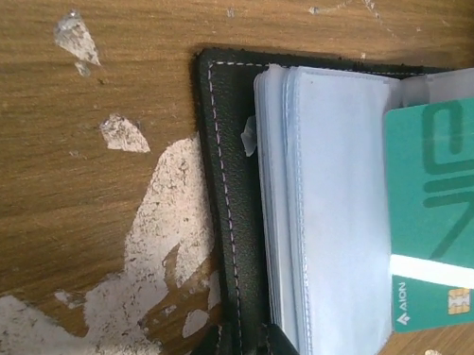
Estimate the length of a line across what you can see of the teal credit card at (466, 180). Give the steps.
Physical size ≈ 7.9 cm
Opposite edges: (464, 100), (472, 321)
Size in pixels = sqrt((472 - 464)^2 + (321 - 100)^2) = 221 px
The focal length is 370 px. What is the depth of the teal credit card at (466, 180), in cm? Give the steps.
Depth = focal length * physical size / size in pixels = 370 * 7.9 / 221 = 13.2 cm
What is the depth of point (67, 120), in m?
0.069
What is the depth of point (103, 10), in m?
0.071
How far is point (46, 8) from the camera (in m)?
0.065
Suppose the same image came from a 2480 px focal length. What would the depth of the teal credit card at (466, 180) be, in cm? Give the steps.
Depth = focal length * physical size / size in pixels = 2480 * 7.9 / 221 = 88.7 cm
